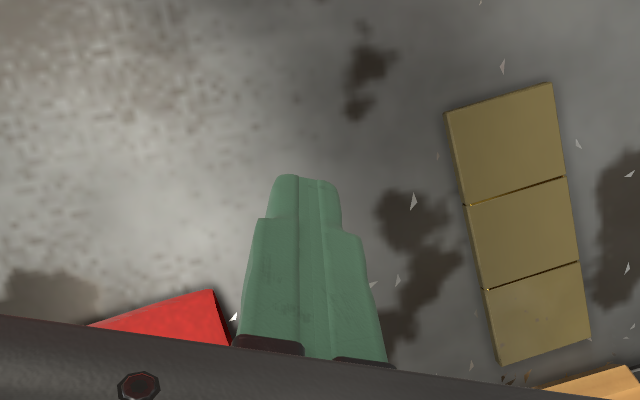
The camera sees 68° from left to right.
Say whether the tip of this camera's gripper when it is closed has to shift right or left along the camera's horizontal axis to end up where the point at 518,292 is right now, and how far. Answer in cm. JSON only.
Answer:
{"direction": "right", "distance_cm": 12.4}

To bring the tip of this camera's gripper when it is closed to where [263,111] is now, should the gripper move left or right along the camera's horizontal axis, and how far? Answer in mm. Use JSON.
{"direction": "left", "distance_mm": 24}

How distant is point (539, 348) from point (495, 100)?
0.508 feet

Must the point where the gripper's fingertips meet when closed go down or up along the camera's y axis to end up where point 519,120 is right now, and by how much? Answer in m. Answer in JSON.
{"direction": "up", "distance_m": 0.045}

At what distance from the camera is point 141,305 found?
10.38 inches

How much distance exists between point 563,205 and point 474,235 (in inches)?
2.15

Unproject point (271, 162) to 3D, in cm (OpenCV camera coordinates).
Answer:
(-2.6, -2.0, 25.5)

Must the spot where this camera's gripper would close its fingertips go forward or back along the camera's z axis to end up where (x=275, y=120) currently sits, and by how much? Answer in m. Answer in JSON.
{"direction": "forward", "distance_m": 0.098}

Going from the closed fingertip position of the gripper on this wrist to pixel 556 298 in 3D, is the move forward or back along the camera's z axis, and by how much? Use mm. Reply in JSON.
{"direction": "forward", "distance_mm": 131}

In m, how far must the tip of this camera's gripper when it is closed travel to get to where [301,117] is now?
0.109

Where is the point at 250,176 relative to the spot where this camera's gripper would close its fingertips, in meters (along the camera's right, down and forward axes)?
(-0.031, -0.014, 0.102)

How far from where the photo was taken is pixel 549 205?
0.886 ft

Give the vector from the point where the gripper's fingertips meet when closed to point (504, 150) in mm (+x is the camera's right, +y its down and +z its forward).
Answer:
(108, -29, 107)

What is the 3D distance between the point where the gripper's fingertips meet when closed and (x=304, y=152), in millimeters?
107

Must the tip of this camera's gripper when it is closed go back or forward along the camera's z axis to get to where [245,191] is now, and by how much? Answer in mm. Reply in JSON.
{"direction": "forward", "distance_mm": 104}

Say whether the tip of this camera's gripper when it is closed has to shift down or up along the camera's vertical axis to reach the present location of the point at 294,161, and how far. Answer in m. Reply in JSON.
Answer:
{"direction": "up", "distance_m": 0.022}

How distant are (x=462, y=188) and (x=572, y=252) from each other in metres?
0.081

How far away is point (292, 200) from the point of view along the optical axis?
131mm

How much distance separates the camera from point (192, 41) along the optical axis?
23.7cm

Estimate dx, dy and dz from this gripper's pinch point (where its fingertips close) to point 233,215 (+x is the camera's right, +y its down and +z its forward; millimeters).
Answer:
(-41, 7, 106)
